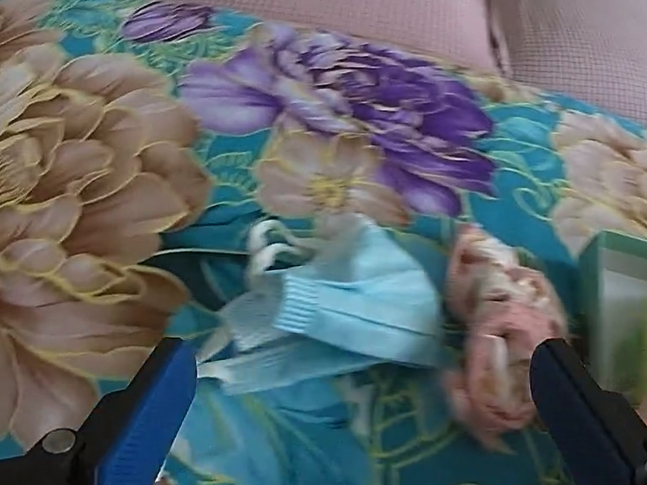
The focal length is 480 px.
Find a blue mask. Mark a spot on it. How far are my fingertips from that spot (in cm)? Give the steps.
Where the fingertips would meet: pixel (359, 340), depth ≈ 13.1 cm
Blue mask: pixel (359, 304), depth ≈ 16.8 cm
Forward = object depth - fingertip depth = 16.8 - 13.1 = 3.7 cm
Right of the fingertips ≈ 0.0 cm
Down from the fingertips ≈ -0.4 cm
Straight-line distance = √(forward² + right² + down²) = √(3.7² + 0.0² + (-0.4)²) = 3.7 cm
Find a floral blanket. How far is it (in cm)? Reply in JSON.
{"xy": [32, 188], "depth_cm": 21.3}
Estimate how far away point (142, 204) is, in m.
0.221
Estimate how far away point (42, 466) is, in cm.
6.2
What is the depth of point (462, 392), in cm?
16.3
